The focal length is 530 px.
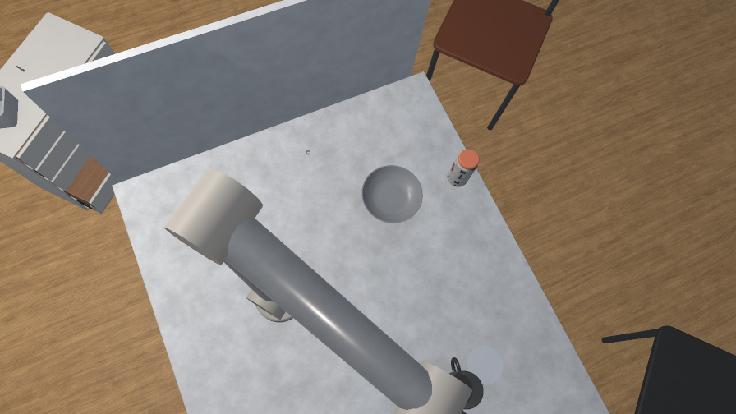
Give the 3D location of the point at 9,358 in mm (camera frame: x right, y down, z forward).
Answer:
(-1500, 634, 2204)

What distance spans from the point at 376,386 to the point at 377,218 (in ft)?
2.197

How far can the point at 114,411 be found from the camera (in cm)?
216.7

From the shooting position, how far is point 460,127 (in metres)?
2.682

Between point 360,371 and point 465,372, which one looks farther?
point 465,372

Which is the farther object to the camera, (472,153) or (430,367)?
(472,153)

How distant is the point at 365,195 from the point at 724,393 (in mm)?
1520

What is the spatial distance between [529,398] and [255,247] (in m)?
0.962

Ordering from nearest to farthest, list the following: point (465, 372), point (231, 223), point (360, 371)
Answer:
point (231, 223) → point (360, 371) → point (465, 372)

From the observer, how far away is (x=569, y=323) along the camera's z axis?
240.5 cm

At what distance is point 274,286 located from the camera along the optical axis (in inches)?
31.74

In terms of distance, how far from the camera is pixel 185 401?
134.3 centimetres

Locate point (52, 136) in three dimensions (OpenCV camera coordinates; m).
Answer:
(-1.183, -0.264, 1.978)

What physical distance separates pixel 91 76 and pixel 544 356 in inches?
52.38

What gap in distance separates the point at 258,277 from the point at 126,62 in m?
0.695

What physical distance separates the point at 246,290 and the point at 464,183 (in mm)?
695

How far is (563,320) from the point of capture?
2407 mm

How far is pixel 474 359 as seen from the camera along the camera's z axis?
4.654 ft

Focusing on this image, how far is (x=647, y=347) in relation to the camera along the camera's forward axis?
239.4 centimetres

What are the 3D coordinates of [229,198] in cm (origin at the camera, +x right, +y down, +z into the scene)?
(-20.4, -1.3, 77.5)

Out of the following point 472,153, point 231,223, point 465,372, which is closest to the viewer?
point 231,223

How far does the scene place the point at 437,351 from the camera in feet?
4.666

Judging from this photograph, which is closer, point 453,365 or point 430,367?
point 430,367
